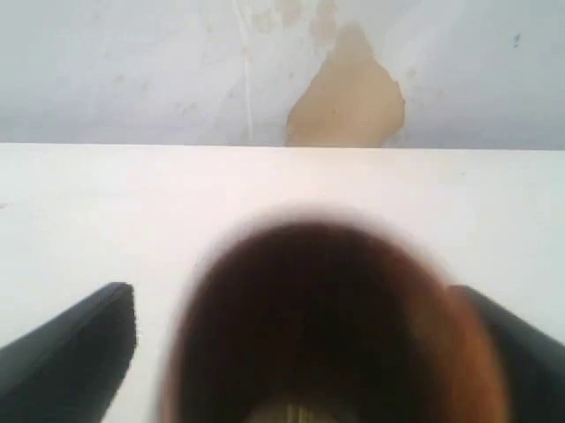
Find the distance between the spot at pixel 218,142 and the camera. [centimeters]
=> 43.1 cm.
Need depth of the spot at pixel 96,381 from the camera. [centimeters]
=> 9.8 cm.
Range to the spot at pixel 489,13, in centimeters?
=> 39.3 cm.
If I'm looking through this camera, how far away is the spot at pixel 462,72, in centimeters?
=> 42.0 cm.
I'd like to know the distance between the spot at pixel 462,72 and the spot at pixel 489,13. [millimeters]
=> 54 mm.
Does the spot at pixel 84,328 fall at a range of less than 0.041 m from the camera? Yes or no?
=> No.
